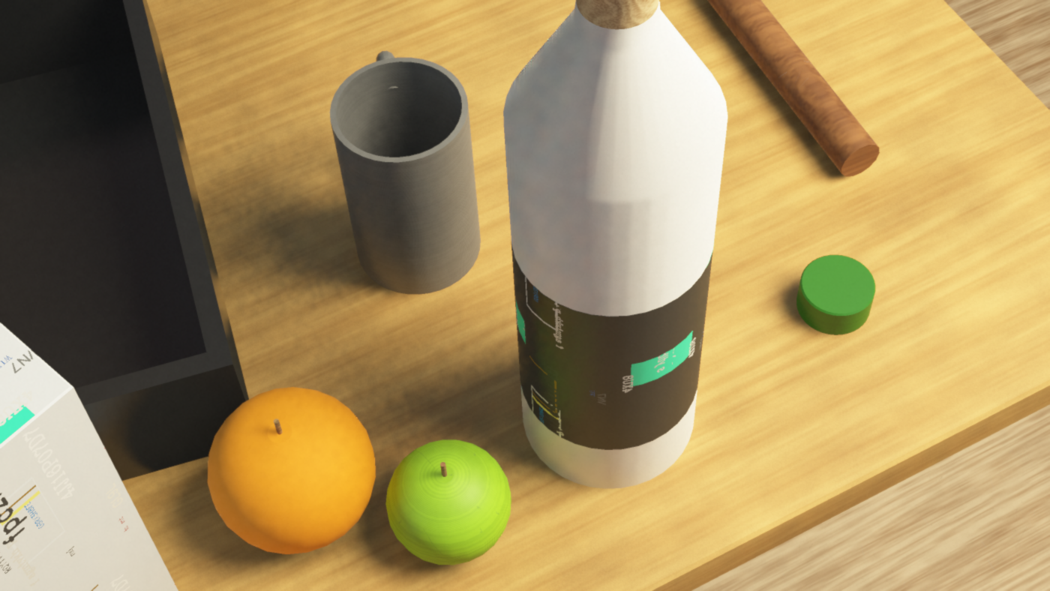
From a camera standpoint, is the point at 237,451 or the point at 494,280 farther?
the point at 494,280

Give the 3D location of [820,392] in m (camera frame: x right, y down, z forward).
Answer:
(0.153, 0.050, 0.817)

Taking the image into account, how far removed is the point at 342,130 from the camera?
806 mm

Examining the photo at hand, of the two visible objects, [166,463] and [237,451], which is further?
[166,463]

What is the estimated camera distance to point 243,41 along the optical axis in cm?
97.1

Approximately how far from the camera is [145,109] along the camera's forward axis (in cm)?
93.8

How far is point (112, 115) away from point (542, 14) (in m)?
0.266

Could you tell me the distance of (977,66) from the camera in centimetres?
94.0

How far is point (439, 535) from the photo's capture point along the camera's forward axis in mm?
731

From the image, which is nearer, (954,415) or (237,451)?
(237,451)

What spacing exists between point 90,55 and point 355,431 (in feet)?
1.142

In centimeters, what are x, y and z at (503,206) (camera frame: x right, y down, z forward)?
(-1.2, -5.0, 89.2)

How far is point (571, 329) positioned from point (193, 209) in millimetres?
233

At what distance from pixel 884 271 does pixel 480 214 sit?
0.224 m

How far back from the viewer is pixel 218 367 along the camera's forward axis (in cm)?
74.9

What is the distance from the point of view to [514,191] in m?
0.635

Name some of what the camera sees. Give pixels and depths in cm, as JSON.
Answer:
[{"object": "cylinder", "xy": [835, 295], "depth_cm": 82.7}]

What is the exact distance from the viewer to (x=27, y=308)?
85.9cm
